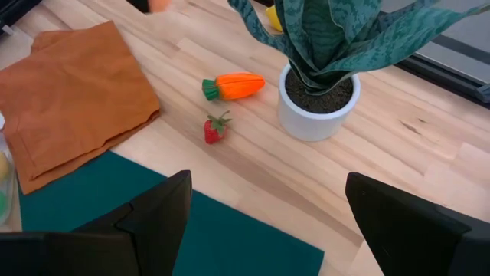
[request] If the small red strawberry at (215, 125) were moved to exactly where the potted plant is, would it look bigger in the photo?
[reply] yes
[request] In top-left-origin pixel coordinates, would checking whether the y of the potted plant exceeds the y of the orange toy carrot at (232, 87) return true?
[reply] no
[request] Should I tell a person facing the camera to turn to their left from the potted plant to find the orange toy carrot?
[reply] no
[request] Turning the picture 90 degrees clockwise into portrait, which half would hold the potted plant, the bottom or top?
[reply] bottom
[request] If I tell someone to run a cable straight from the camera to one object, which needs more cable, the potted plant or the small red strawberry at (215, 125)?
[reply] the small red strawberry
